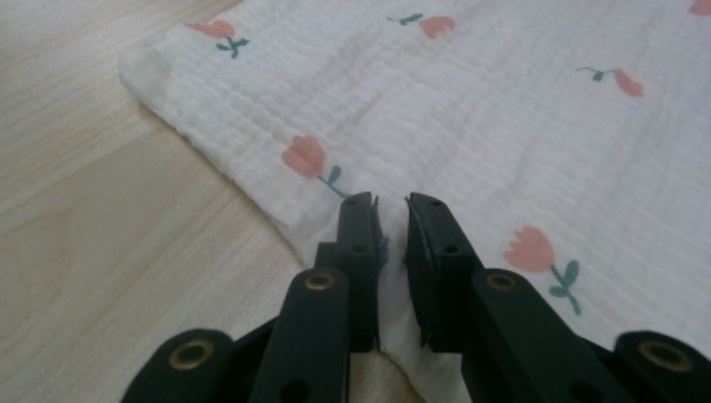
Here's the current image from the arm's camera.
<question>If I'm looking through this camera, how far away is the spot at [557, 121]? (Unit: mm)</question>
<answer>The camera is 146 millimeters from the spot at [557, 121].</answer>
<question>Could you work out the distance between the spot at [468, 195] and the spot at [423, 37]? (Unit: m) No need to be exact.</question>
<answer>0.08 meters</answer>
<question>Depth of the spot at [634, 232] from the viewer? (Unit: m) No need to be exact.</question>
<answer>0.13 meters or so.</answer>
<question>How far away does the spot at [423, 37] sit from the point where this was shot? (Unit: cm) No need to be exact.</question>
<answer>It's about 16 centimeters away.</answer>
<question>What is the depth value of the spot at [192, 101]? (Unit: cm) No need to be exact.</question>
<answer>About 14 centimeters.</answer>
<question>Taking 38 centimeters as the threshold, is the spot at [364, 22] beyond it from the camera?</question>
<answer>Nope</answer>
